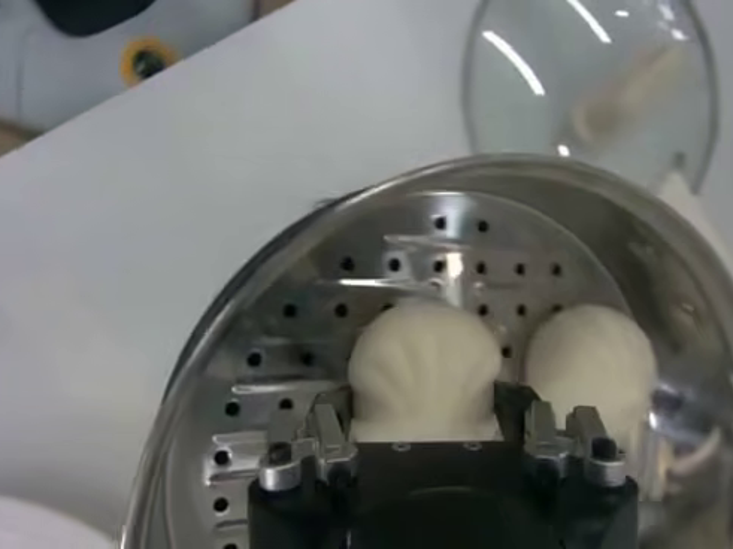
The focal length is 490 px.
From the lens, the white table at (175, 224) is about 14.3 in away.
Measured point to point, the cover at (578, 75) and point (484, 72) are 3.8 in apart.
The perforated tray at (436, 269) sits 10.1 in from the camera.
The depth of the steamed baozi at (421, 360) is 8.6 in.
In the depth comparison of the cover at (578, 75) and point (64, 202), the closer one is point (64, 202).
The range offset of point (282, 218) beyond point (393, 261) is 5.1 in.
